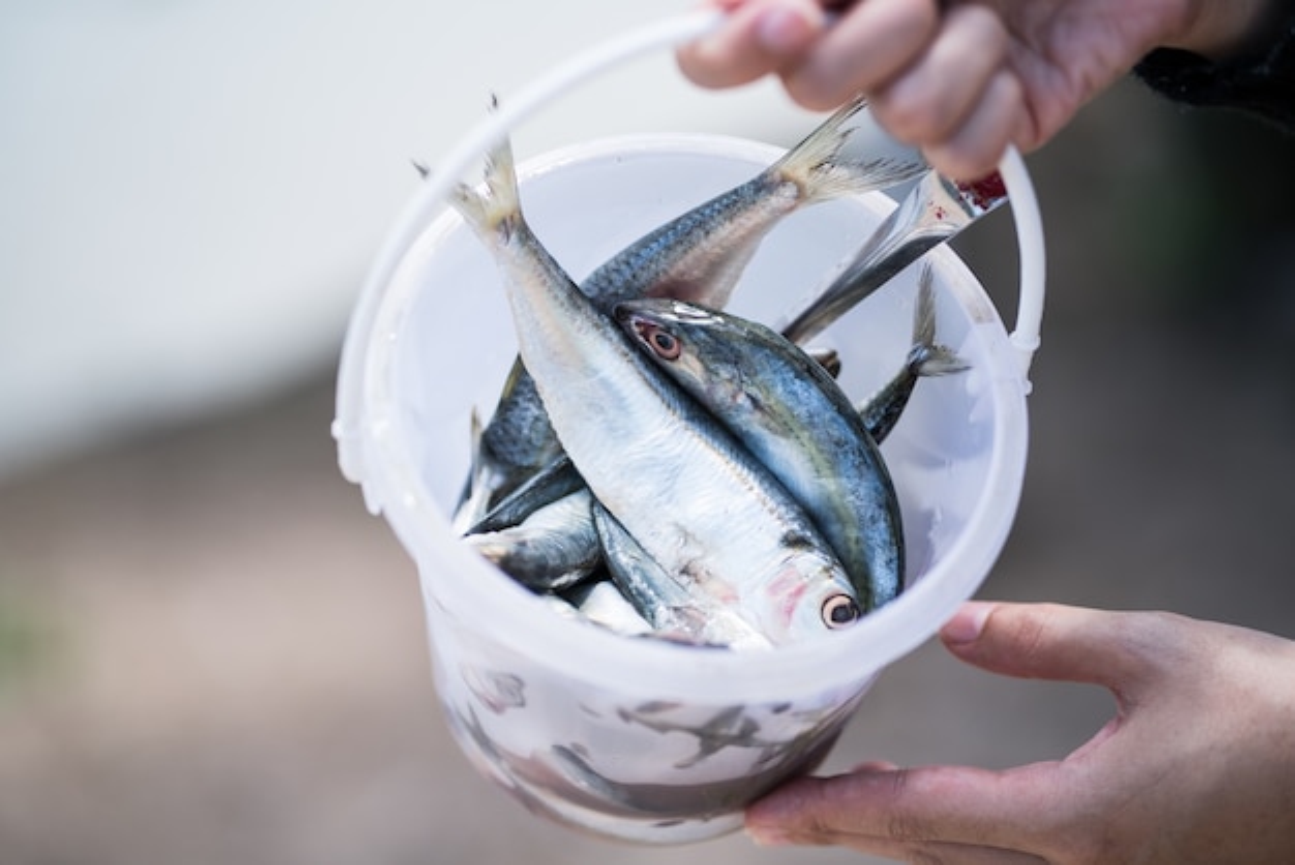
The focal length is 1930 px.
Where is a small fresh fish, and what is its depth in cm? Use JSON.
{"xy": [656, 443], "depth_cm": 52.1}
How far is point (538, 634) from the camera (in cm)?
44.8
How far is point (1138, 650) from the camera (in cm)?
51.0
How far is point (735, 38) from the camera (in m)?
0.43
